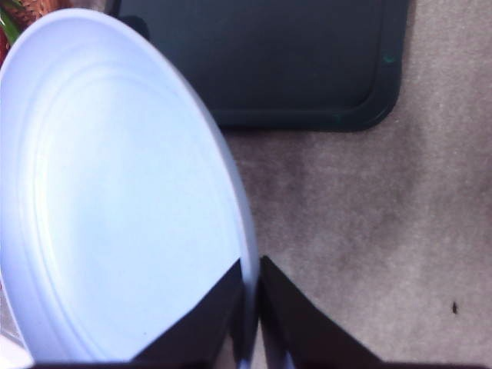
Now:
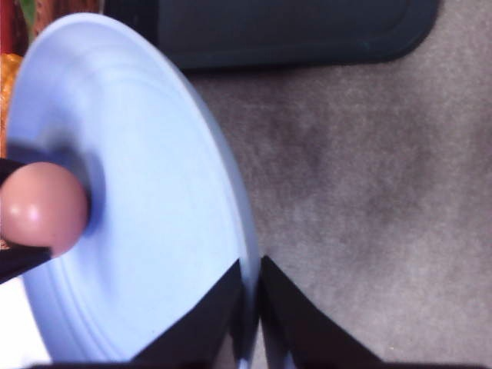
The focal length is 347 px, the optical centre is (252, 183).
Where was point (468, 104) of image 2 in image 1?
[426, 174]
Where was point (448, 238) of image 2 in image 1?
[412, 296]
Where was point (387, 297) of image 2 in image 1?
hidden
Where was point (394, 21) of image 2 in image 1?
[362, 98]
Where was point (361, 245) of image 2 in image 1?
[333, 300]
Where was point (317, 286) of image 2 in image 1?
hidden
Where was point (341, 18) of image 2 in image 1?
[316, 91]
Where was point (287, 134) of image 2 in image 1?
[265, 189]
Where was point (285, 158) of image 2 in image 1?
[263, 213]
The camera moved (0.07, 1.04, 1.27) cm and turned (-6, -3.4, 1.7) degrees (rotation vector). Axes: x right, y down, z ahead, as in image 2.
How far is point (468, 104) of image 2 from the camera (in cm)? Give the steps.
Same point in image 1: (426, 174)
Lens distortion: small
Corrected for the turn = (426, 174) rotated by (6, 3.4, -1.7) degrees = (453, 131)
Disparity in y = 131 - 104 = 27 px
Pixels from centre = 131 - 183 = -52 px
Depth = (focal length * move down - pixels from centre * move ahead) / disparity = (347 * 1.04 - (-52) * 1.27) / 27 = (360.88 - (-66.04)) / 27 = 426.92 / 27 = 15.8 cm
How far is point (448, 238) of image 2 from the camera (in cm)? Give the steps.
Same point in image 1: (412, 296)
Lens distortion: small
Corrected for the turn = (412, 296) rotated by (6, 3.4, -1.7) degrees = (436, 255)
Disparity in y = 255 - 238 = 17 px
Pixels from centre = 255 - 183 = 72 px
Depth = (focal length * move down - pixels from centre * move ahead) / disparity = (347 * 1.04 - 72 * 1.27) / 17 = (360.88 - 91.44) / 17 = 269.44 / 17 = 15.8 cm
